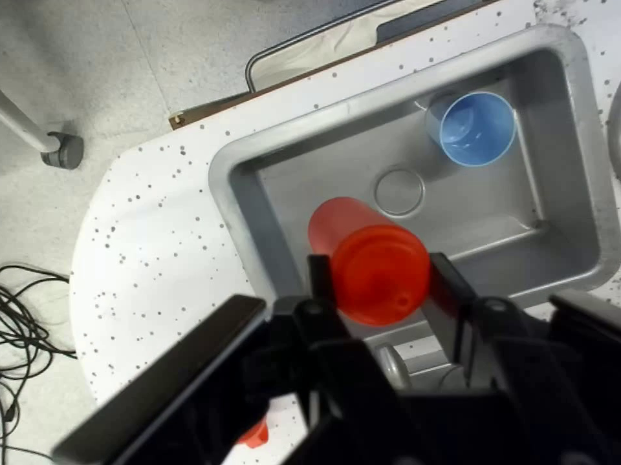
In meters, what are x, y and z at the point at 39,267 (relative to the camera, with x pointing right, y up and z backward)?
(-0.575, -0.074, -0.997)

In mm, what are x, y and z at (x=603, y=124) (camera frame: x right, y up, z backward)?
(189, 70, -310)

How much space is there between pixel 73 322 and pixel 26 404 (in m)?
0.94

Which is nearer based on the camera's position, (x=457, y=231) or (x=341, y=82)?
(x=341, y=82)

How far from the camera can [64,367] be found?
106.8 centimetres

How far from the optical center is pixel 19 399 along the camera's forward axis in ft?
3.63

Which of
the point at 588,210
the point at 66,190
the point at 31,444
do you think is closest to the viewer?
the point at 588,210

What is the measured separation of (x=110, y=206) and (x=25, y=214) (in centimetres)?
76.1

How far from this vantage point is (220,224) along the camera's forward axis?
342 millimetres

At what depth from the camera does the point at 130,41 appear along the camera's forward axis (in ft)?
2.80

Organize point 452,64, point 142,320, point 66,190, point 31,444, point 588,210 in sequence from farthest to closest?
1. point 31,444
2. point 66,190
3. point 142,320
4. point 588,210
5. point 452,64

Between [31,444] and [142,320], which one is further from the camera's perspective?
[31,444]

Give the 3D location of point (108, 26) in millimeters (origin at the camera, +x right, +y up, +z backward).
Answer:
(-364, 371, -848)

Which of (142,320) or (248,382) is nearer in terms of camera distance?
(248,382)

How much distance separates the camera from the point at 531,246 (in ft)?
1.28

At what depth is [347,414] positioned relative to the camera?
8.2cm

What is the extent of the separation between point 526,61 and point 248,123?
7.84 inches

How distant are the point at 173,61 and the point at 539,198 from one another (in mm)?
702

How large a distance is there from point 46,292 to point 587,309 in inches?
43.37

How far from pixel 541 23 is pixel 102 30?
798 millimetres

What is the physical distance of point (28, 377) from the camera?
1084mm

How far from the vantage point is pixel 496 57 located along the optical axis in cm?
29.5

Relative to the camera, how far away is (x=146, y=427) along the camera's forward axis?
0.08 meters
